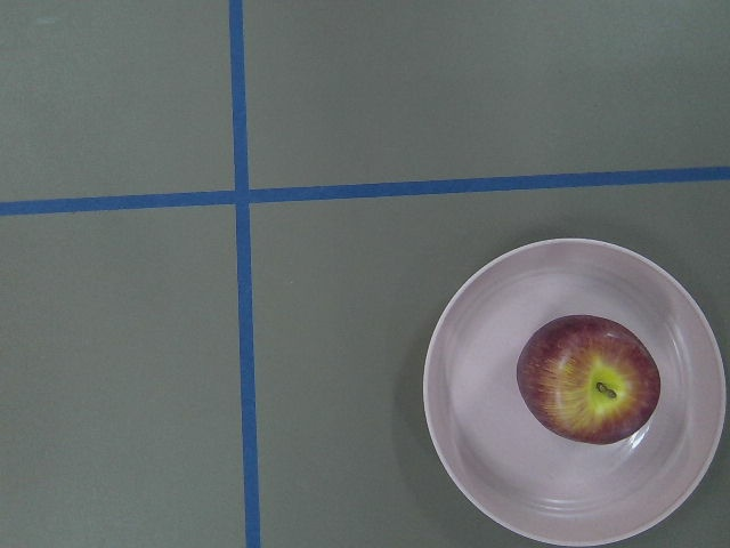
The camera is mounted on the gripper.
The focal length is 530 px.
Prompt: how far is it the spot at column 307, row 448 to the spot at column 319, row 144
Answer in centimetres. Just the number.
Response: 22.0

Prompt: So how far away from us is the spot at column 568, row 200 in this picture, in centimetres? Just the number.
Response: 38.6

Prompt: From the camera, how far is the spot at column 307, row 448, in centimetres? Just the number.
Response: 37.5

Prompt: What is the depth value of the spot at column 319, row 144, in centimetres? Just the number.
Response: 39.1

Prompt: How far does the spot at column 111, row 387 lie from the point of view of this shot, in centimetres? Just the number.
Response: 37.9

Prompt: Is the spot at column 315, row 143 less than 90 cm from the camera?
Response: yes

